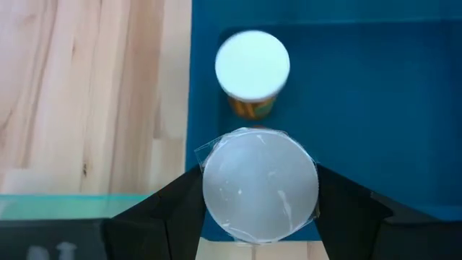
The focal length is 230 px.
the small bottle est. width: 4 centimetres.
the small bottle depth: 9 centimetres.
